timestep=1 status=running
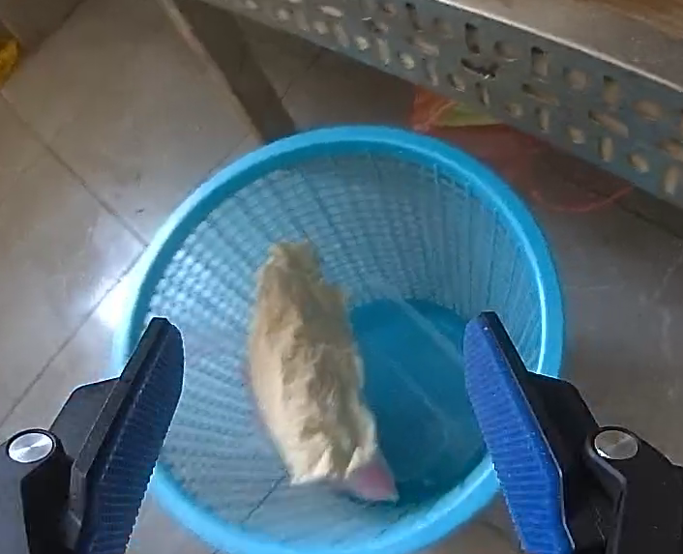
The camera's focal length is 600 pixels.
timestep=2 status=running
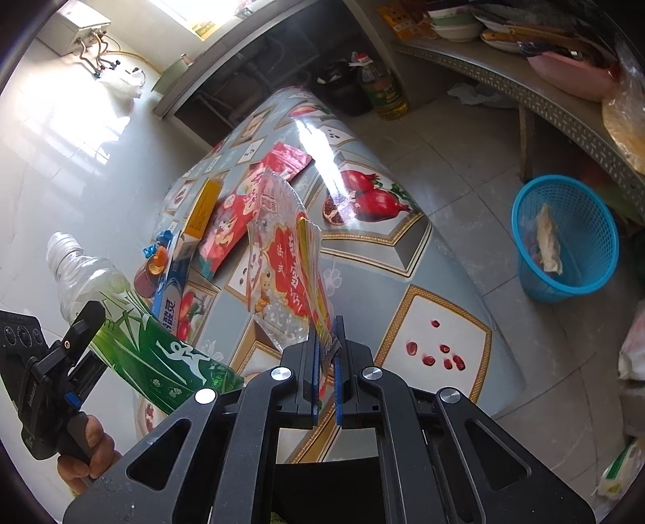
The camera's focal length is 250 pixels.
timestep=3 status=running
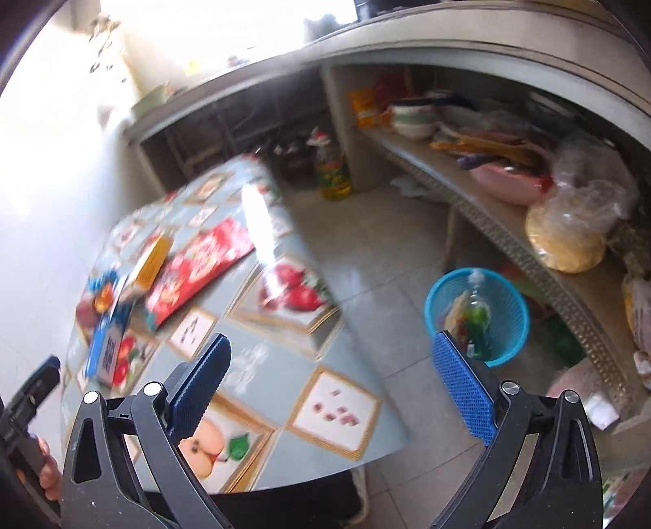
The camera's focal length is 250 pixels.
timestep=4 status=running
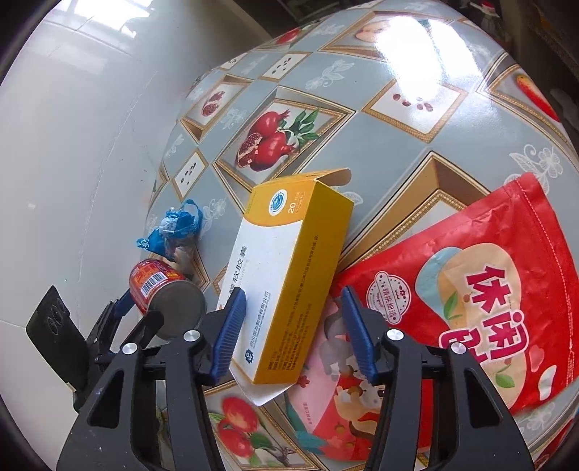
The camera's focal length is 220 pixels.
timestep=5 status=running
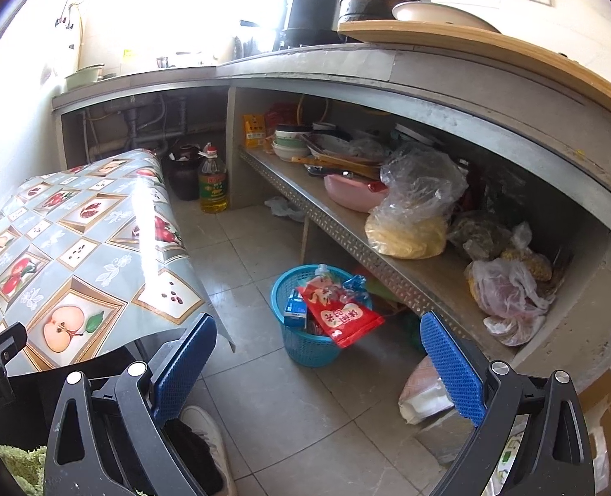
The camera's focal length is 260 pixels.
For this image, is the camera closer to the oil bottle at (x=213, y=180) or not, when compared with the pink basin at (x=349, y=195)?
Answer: no
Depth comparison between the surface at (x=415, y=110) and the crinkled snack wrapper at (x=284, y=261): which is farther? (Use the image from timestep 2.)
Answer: When the surface at (x=415, y=110) and the crinkled snack wrapper at (x=284, y=261) are compared by camera distance, the farther is the surface at (x=415, y=110).
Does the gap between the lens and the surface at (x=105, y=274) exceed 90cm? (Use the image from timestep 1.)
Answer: no
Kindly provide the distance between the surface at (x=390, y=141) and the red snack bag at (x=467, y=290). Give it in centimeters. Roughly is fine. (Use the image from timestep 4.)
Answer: From the surface at (x=390, y=141) to the red snack bag at (x=467, y=290) it is 11cm.
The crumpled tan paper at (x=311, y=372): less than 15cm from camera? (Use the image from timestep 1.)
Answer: no
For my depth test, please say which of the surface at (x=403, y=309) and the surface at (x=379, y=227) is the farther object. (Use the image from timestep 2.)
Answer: Of the surface at (x=403, y=309) and the surface at (x=379, y=227), the more remote from the camera is the surface at (x=379, y=227).
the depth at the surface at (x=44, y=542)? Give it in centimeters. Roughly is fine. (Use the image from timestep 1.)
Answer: The surface at (x=44, y=542) has a depth from the camera of 6cm.
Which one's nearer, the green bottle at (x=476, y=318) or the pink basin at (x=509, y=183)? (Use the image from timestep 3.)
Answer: Depth-wise, of the green bottle at (x=476, y=318) and the pink basin at (x=509, y=183), the nearer is the pink basin.
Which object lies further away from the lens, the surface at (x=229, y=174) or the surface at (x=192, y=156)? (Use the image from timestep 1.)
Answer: For the surface at (x=229, y=174) versus the surface at (x=192, y=156), the deeper object is the surface at (x=192, y=156).
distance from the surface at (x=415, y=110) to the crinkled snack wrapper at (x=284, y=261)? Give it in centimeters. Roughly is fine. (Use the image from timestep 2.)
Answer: Measured in 3D, the distance from the surface at (x=415, y=110) to the crinkled snack wrapper at (x=284, y=261) is 113cm.
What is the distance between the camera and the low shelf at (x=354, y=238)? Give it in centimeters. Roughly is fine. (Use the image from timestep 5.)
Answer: Looking through the camera, the low shelf at (x=354, y=238) is about 60cm away.
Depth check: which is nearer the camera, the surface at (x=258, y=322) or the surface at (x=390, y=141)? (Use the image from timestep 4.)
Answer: From the camera's viewpoint, the closer of the surface at (x=258, y=322) and the surface at (x=390, y=141) is the surface at (x=258, y=322).
